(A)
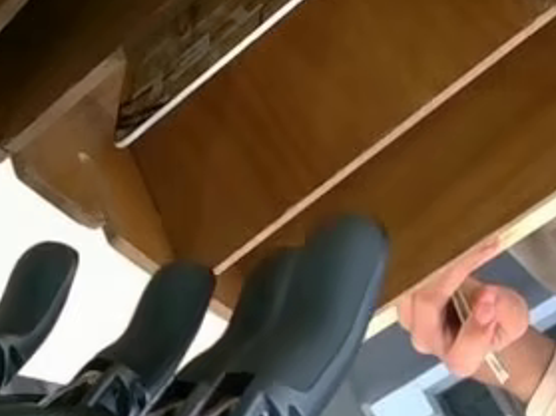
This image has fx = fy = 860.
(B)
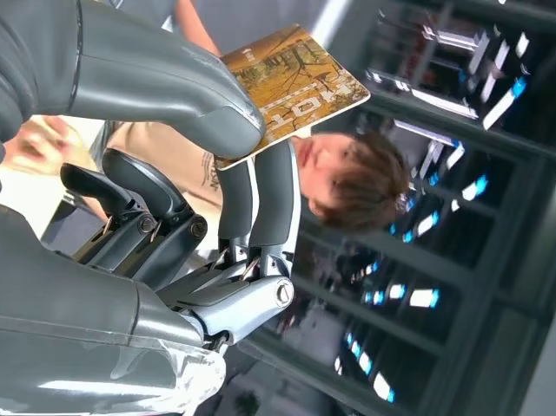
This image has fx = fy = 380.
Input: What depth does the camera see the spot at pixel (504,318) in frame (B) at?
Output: 289.4 cm.
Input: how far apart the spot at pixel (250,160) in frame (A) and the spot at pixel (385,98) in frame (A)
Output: 3.6 cm.
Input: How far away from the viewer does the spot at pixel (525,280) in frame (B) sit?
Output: 287.9 cm.
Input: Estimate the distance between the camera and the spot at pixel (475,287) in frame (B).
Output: 301.1 cm.
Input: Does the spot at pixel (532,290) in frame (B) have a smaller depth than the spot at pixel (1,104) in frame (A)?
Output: No.
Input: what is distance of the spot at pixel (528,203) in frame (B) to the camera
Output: 294.3 cm.
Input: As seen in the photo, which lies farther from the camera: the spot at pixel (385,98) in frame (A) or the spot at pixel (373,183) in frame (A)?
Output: The spot at pixel (373,183) in frame (A).
